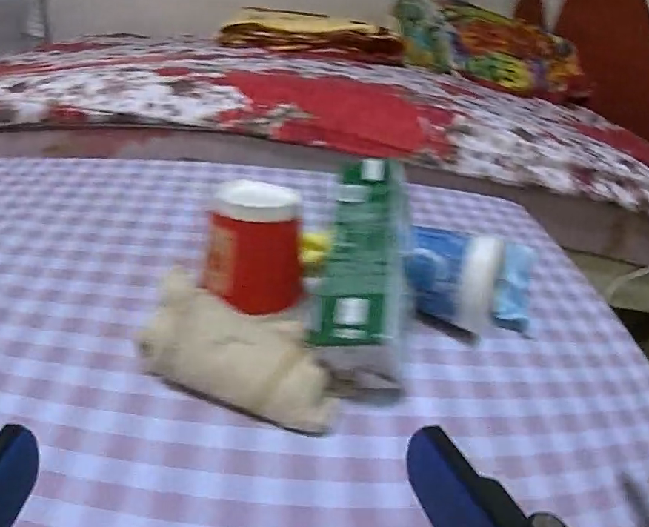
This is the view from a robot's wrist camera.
Operator: Give a pixel on a blue wrapper, and its distance along the optical axis in m.
Robot: (513, 292), 0.32 m
Operator: Locate a crumpled beige tissue with one point.
Robot: (232, 358)
Operator: What's the camera depth reading for the bed @ (306, 106), in m? A rough figure will do.
Robot: 0.57 m
Operator: what's the real distance the point at (517, 228) to the point at (147, 240)
In m, please. A rough figure will do.
Robot: 0.40 m
Operator: Where in the image do you see the green carton, and how far from the camera (in m)?
Robot: (361, 256), 0.24 m
Operator: Given 0.13 m, is the point at (335, 518) nearer the camera than that? Return a boolean.
Robot: false
